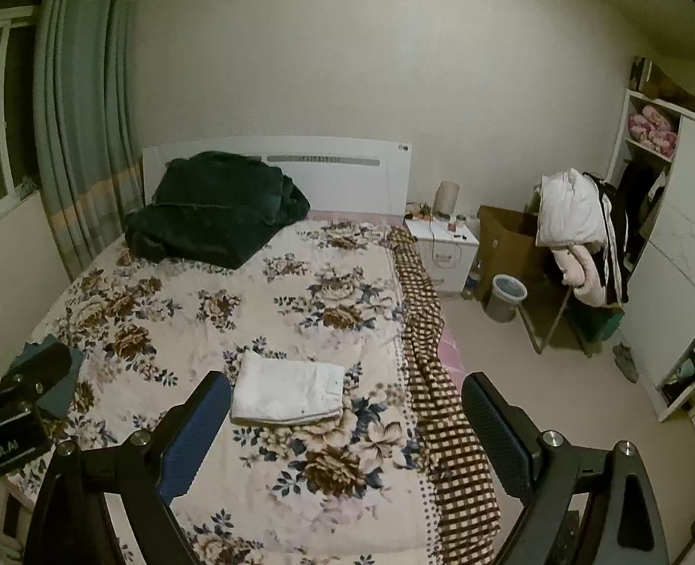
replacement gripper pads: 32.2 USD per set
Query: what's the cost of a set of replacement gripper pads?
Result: 32.2 USD
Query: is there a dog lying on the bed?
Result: No, there's no dog on the bed.
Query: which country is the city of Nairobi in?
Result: Nairobi is in Kenya.
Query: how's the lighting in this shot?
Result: It's fairly dim, with darker corners.
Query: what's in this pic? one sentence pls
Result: A bedroom seen from above a floral-covered bed with a folded white cloth and a dark green bundle on it, with gripper parts in the foreground.
Query: Determine whether pixel (378, 204) is located at a distance greater than 4 m from the camera.
Result: No
Query: Estimate the true distance between pixel (334, 145) and the nightstand seen at (443, 247). (Unit: meters)
Result: 1.08 m
